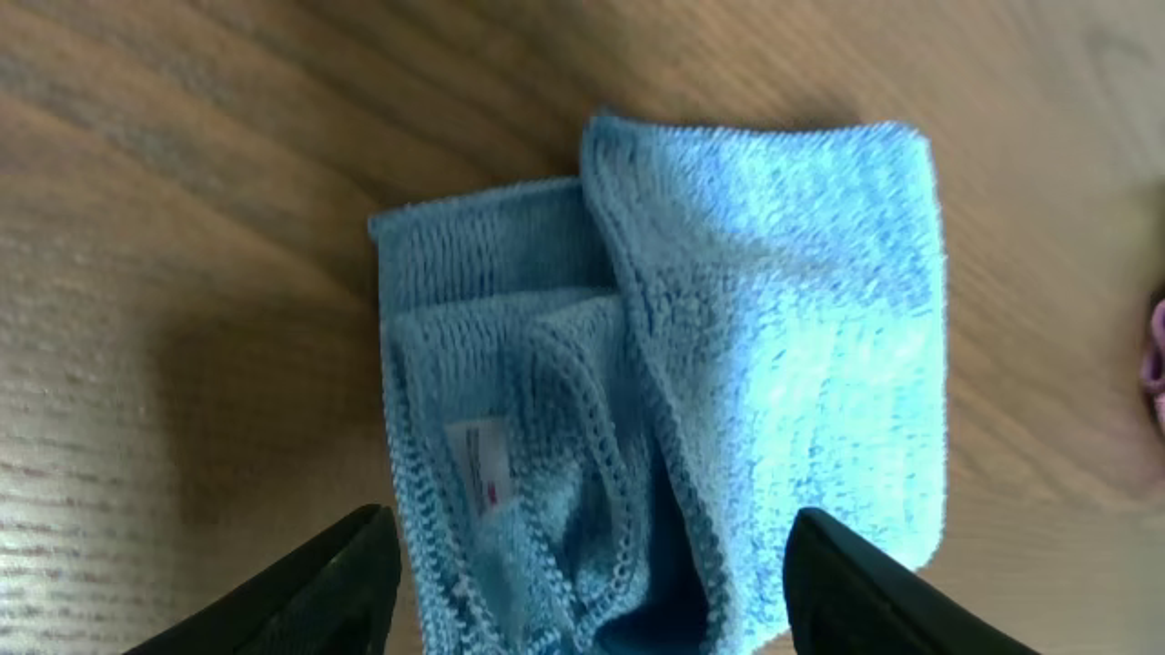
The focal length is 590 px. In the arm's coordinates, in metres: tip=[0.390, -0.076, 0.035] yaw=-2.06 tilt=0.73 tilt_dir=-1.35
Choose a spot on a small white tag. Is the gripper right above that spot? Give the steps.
Small white tag: pixel (479, 446)
Spot straight below the gripper: (535, 512)
Error right in the image ≈ -0.008 m
Error up in the image ≈ 0.011 m
Image right, in the arm's axes = (cos(yaw), sin(yaw)) = (cos(-2.06), sin(-2.06)) = (-0.470, -0.883)
Image up, in the arm's axes = (-sin(yaw), cos(yaw)) = (0.883, -0.470)
Move = error right · image right + error up · image up = -0.008 · (-0.470, -0.883) + 0.011 · (0.883, -0.470) = (0.013, 0.002) m
New position = tip + move = (0.390, -0.076) + (0.013, 0.002) = (0.403, -0.074) m
Length of the move = √(0.013² + 0.002²) = 0.013 m
Lined up (within 0.02 m)? 0.013 < 0.02, so yes
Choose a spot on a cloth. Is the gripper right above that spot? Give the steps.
Cloth: pixel (665, 317)
Spot straight below the gripper: (535, 512)
Error right in the image ≈ 0.026 m
Error up in the image ≈ 0.036 m
Image right, in the arm's axes = (cos(yaw), sin(yaw)) = (cos(-2.06), sin(-2.06)) = (-0.470, -0.883)
Image up, in the arm's axes = (-sin(yaw), cos(yaw)) = (0.883, -0.470)
Move = error right · image right + error up · image up = 0.026 · (-0.470, -0.883) + 0.036 · (0.883, -0.470) = (0.020, -0.040) m
New position = tip + move = (0.390, -0.076) + (0.020, -0.040) = (0.410, -0.116) m
Length of the move = √(0.020² + (-0.040)²) = 0.045 m
Lined up (within 0.02 m)? 0.045 ≥ 0.02, so no
